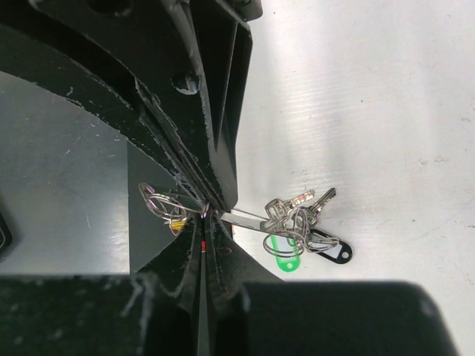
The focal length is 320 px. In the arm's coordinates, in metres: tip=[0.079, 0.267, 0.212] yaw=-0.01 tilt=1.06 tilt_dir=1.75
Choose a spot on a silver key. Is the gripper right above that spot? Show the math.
Silver key: pixel (279, 208)
Going straight down, the gripper lands at: (267, 224)
Gap right in the picture ≈ 0.013 m
Gap up in the picture ≈ 0.017 m
Picture right, in the arm's axes = (cos(yaw), sin(yaw)) = (cos(-0.01), sin(-0.01)) = (1.000, -0.010)
Picture up, in the arm's axes = (-sin(yaw), cos(yaw)) = (0.010, 1.000)
Move = gap right · picture right + gap up · picture up = 0.013 · (1.000, -0.010) + 0.017 · (0.010, 1.000) = (0.013, 0.017) m
Target = tip + move = (0.079, 0.267) + (0.013, 0.017) = (0.092, 0.284) m
Distance to move = √(0.013² + 0.017²) = 0.021 m
Lined up (within 0.02 m)? 0.021 ≥ 0.02, so no
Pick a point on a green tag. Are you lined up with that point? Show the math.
Green tag: pixel (288, 263)
Going straight down, the gripper lands at: (267, 224)
Gap right in the picture ≈ 0.019 m
Gap up in the picture ≈ -0.040 m
Picture right, in the arm's axes = (cos(yaw), sin(yaw)) = (cos(-0.01), sin(-0.01)) = (1.000, -0.010)
Picture up, in the arm's axes = (-sin(yaw), cos(yaw)) = (0.010, 1.000)
Move = gap right · picture right + gap up · picture up = 0.019 · (1.000, -0.010) + (-0.040) · (0.010, 1.000) = (0.019, -0.040) m
Target = tip + move = (0.079, 0.267) + (0.019, -0.040) = (0.098, 0.227) m
Distance to move = √(0.019² + (-0.040)²) = 0.044 m
Lined up (within 0.02 m)? 0.044 ≥ 0.02, so no
